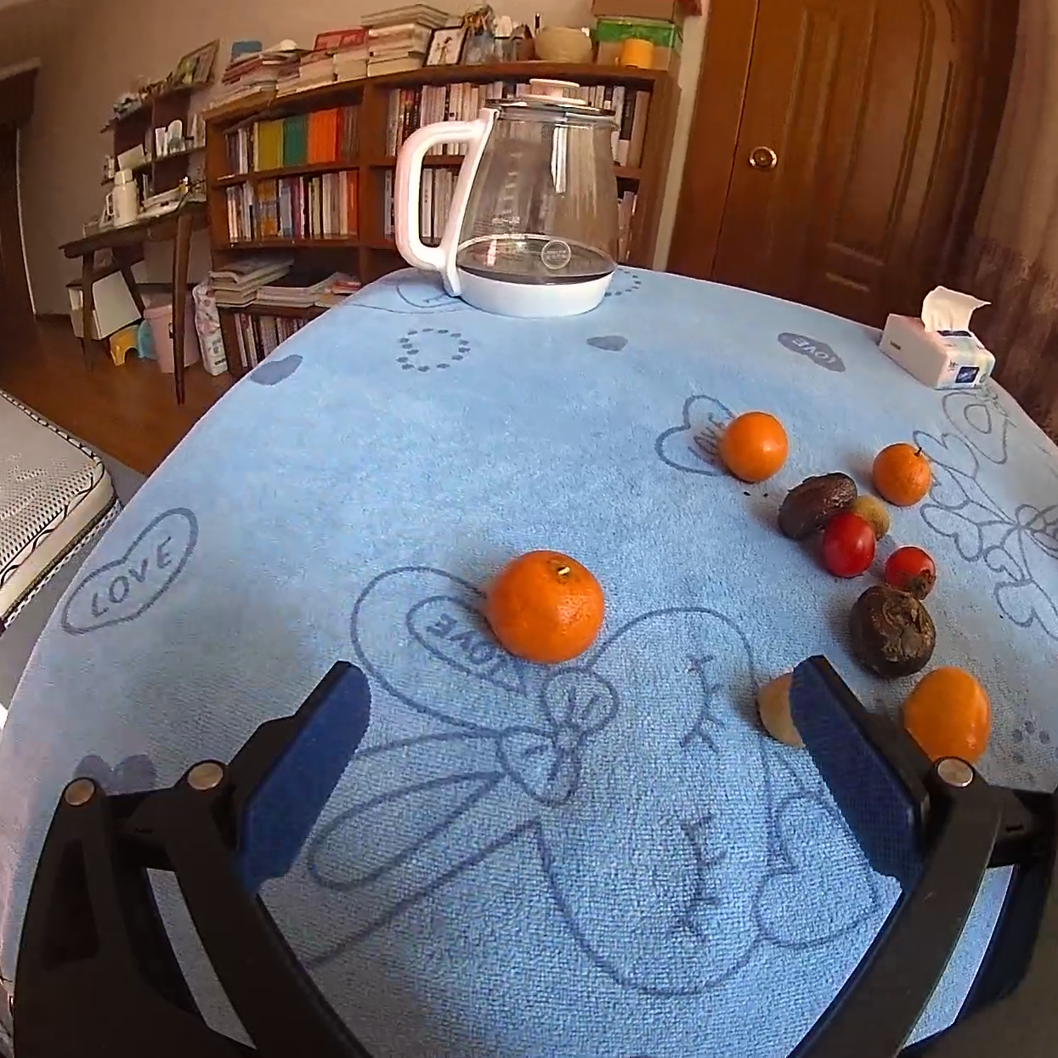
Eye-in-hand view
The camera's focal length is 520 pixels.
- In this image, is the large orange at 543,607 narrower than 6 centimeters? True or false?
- true
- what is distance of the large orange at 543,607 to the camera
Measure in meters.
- 0.163 meters
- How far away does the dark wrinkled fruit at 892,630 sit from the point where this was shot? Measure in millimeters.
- 181 millimeters
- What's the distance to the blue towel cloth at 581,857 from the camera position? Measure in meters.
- 0.125 meters
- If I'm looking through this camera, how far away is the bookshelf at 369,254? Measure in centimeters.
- 136.8 centimeters
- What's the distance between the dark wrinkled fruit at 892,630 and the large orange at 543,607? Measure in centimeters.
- 14.1 centimeters
